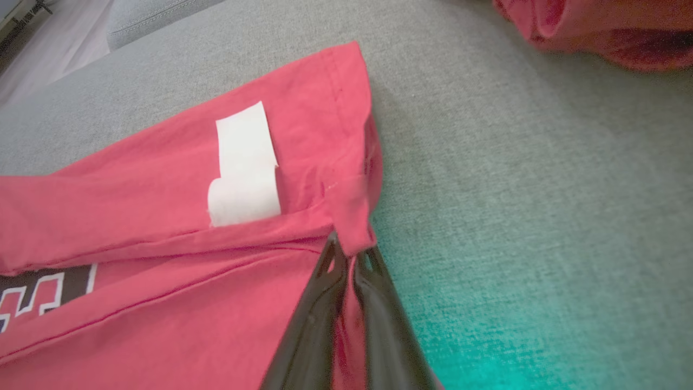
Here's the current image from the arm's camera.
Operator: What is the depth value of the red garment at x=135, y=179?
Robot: 0.126 metres
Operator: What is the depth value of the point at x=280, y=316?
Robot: 0.093 metres
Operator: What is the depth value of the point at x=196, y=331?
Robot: 0.098 metres
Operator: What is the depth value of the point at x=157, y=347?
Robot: 0.098 metres
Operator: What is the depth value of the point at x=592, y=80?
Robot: 0.111 metres
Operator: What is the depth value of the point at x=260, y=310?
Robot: 0.096 metres
